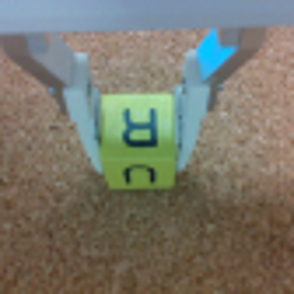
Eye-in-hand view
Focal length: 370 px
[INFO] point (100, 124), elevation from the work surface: 3 cm
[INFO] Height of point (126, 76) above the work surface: 0 cm
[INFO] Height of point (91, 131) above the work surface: 3 cm
